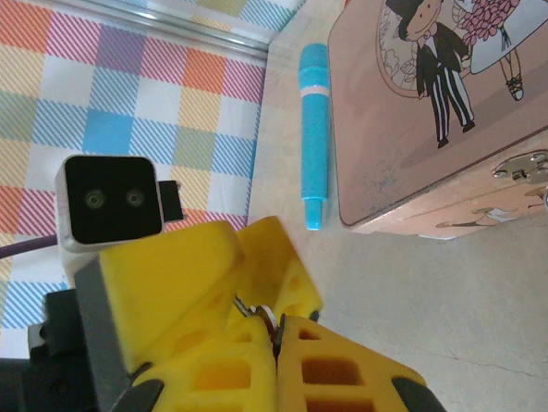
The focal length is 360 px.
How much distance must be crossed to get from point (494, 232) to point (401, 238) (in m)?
0.09

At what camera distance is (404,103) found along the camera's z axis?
204 millimetres

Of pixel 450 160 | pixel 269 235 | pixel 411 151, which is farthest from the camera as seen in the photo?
pixel 411 151

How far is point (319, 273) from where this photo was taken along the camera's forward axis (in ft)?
1.46

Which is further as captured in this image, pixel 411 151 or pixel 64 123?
pixel 64 123

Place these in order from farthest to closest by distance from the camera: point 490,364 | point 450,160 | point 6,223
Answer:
point 6,223 → point 490,364 → point 450,160

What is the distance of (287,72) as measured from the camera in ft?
2.10

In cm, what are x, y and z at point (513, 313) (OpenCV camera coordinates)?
(14.3, 6.4, 21.8)

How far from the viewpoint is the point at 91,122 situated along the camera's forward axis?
2.349ft

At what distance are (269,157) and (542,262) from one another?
0.51 meters

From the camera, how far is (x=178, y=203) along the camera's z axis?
0.19 m

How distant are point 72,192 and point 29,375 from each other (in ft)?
0.24

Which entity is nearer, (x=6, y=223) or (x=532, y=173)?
(x=532, y=173)

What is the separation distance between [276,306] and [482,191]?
12.6 cm

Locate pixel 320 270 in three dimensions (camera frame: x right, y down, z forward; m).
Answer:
(0.056, 0.079, 0.443)

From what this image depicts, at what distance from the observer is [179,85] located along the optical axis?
781 millimetres

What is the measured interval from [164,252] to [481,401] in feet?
0.78

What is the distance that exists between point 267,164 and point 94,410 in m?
0.58

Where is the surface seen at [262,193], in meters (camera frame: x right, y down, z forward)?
(-0.021, -0.024, 0.682)

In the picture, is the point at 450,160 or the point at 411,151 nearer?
the point at 450,160

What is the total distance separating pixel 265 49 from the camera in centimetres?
82.0

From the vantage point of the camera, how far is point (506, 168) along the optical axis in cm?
14.9

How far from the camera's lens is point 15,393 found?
0.17 metres
